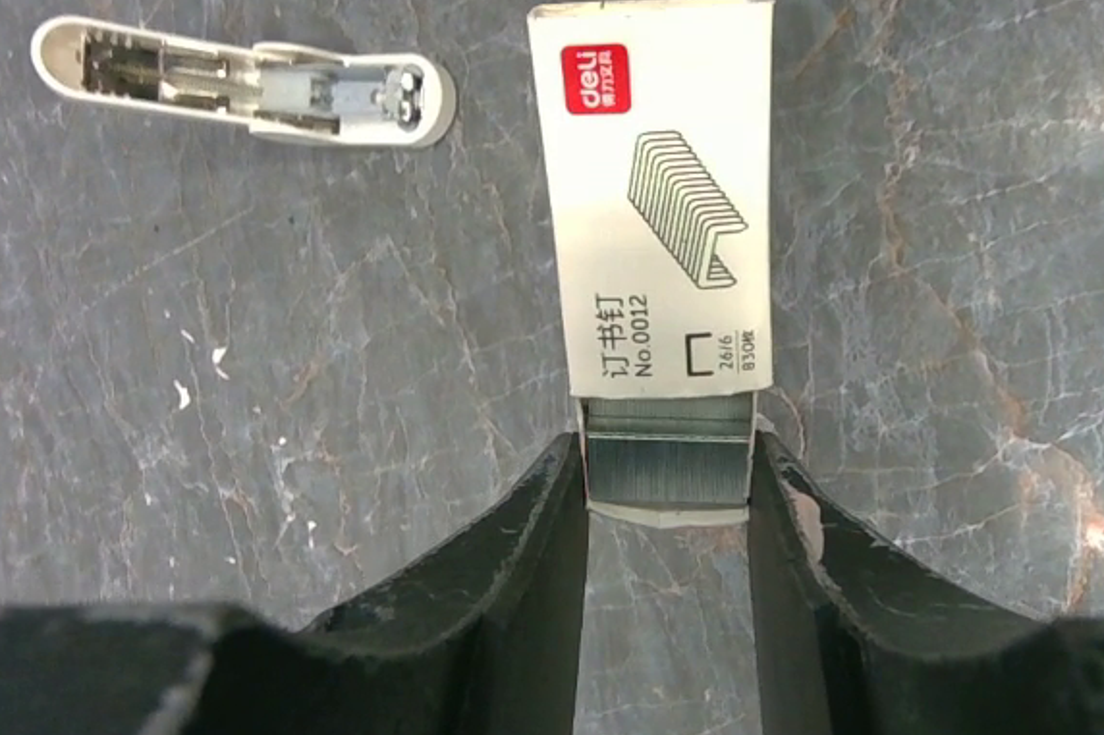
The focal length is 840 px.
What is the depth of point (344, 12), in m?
0.270
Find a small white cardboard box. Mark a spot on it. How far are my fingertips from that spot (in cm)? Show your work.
Where the fingertips would meet: at (668, 450), depth ≈ 14.9 cm
Small white cardboard box: at (651, 64), depth ≈ 10.2 cm
Ahead = object depth - fingertip depth = 10.2 - 14.9 = -4.7 cm
Right of the fingertips ≈ -0.1 cm
Down from the fingertips ≈ -5.3 cm
Straight-line distance = √(ahead² + right² + down²) = √((-4.7)² + (-0.1)² + (-5.3)²) = 7.1 cm
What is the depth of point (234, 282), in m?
0.295
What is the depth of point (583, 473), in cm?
12.7
